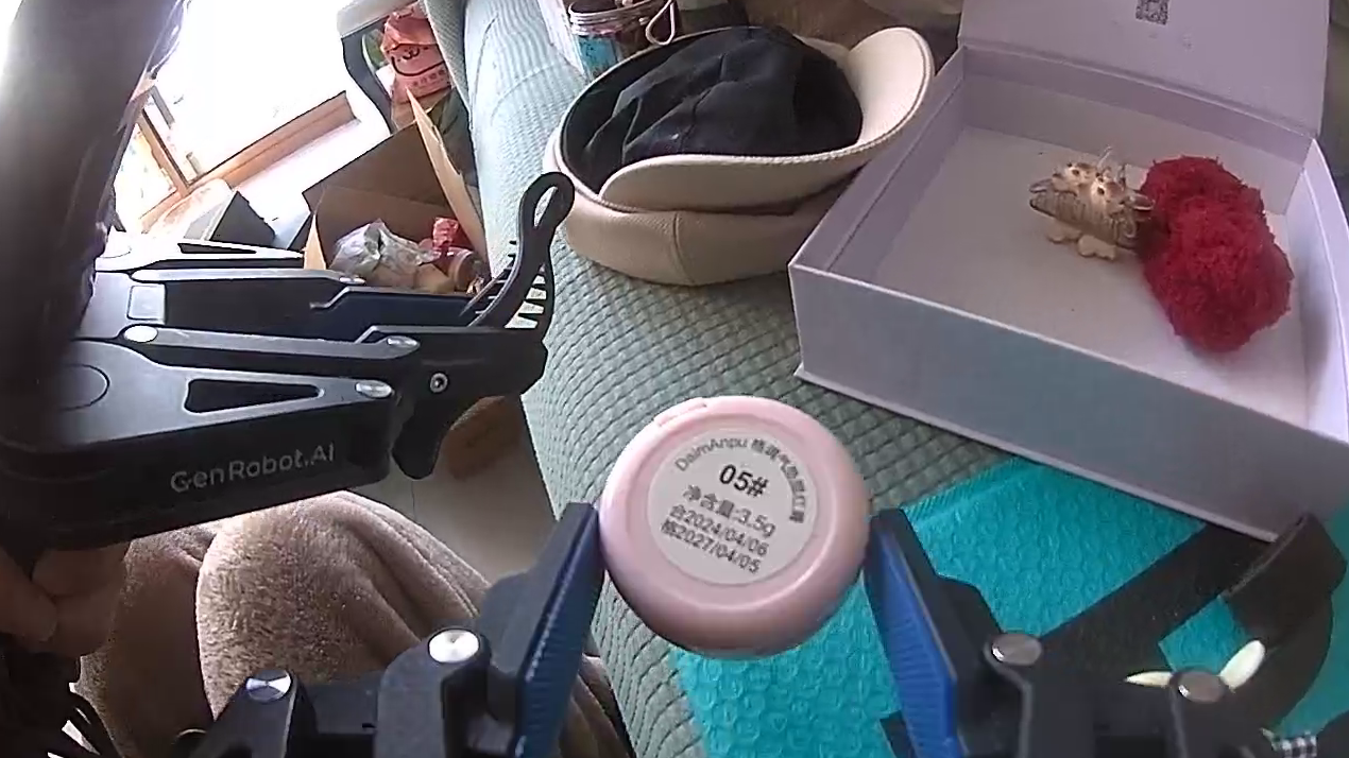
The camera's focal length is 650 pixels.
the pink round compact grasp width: 1.9 in
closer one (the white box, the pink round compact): The pink round compact
